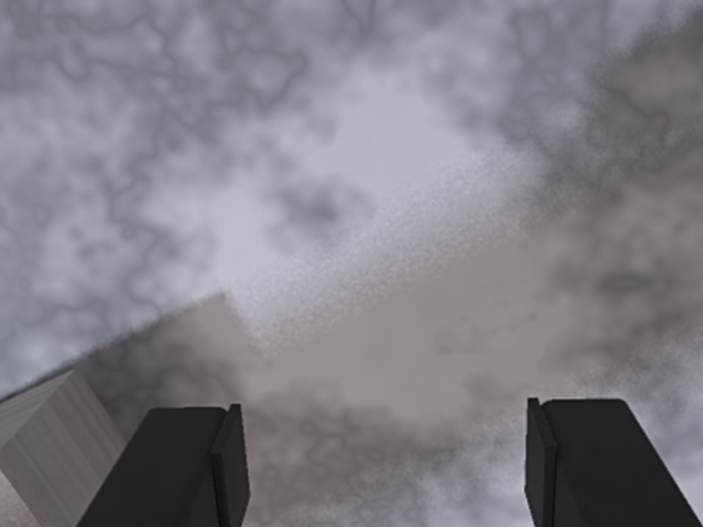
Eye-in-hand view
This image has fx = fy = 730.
the point at (154, 310) z distance from camera ... 20.8 cm
farther-by the point at (316, 501) vs the point at (603, 20) ... 4.5 cm
the point at (608, 59) distance to camera ... 18.2 cm
